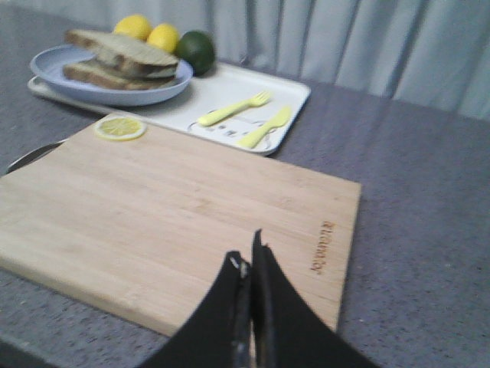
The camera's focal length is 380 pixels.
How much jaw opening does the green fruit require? roughly 72 mm
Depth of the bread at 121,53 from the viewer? roughly 521 mm
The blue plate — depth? roughly 564 mm
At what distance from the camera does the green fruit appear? roughly 646 mm
